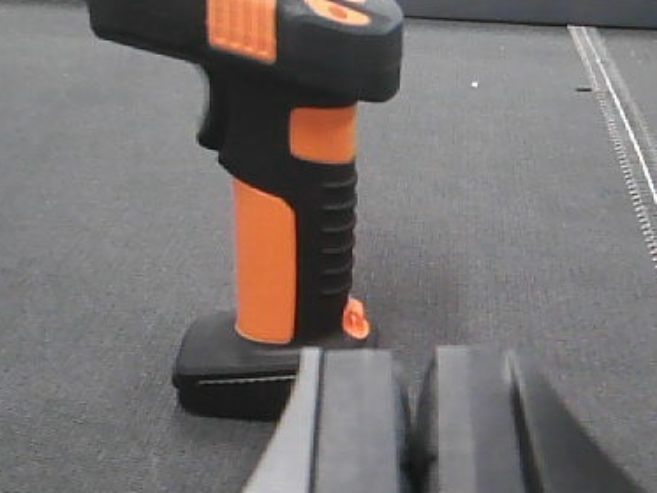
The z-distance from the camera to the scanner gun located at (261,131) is 12 in.
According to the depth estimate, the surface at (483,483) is 4 in from the camera.
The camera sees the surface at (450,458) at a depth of 4 in.
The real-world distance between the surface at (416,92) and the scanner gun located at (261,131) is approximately 16 in.
